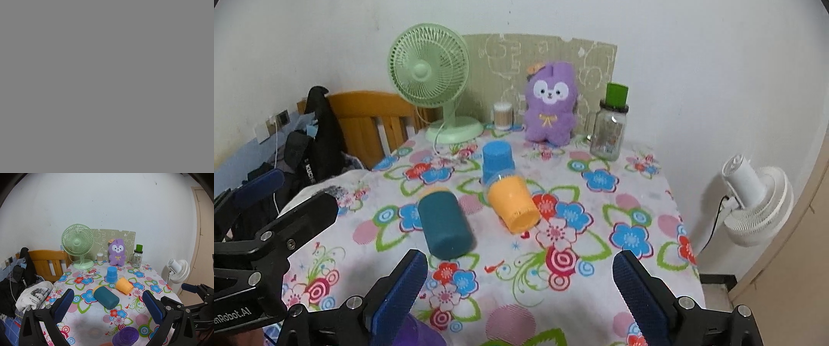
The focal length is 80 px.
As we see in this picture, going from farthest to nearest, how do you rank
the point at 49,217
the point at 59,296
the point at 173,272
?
1. the point at 173,272
2. the point at 49,217
3. the point at 59,296

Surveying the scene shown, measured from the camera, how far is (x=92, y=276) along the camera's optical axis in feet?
1.69

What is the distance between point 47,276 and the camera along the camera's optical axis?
76.3 cm

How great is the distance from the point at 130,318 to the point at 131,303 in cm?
8.0

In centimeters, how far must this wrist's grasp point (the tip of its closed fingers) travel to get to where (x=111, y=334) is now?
20.7

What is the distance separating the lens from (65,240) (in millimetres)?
459

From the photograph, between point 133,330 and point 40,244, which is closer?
point 133,330

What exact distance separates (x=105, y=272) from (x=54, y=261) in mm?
538

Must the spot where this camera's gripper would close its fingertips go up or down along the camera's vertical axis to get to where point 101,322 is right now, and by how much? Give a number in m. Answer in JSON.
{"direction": "down", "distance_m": 0.170}

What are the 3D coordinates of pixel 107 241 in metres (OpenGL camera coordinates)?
(-0.002, 0.214, -0.689)

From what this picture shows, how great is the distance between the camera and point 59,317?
6.3 centimetres

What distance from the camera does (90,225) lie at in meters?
0.62

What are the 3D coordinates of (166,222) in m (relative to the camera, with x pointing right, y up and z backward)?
(0.608, 0.457, -0.607)

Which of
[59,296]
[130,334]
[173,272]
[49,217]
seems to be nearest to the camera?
[130,334]

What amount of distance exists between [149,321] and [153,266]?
2.335 ft

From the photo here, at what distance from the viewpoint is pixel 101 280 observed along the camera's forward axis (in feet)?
1.59

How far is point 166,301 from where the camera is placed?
0.11m

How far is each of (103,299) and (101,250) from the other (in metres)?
0.50

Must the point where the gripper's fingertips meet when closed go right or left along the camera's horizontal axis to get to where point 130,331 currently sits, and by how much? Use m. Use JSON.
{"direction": "right", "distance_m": 0.057}

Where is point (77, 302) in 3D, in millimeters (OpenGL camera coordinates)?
(-135, -163, -321)

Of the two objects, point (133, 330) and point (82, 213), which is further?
point (82, 213)

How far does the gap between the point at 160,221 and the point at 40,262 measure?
1.34 meters

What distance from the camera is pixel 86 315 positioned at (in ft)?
0.87

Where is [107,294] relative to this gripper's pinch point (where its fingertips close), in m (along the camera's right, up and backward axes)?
(0.000, -0.079, -0.185)

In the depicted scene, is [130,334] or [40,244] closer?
[130,334]

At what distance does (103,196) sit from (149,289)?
2.529 ft

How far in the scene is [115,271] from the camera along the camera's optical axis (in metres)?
0.44
